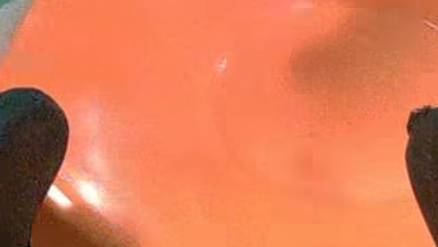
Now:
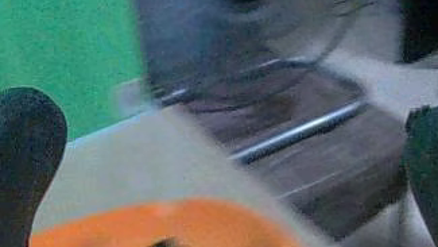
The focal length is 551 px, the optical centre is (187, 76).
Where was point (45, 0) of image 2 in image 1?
out of view
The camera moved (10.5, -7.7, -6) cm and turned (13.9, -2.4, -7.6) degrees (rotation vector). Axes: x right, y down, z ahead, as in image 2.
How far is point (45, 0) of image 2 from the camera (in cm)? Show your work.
Match in image 1: out of view, so can't triangulate
Depth ≈ 36.1 cm
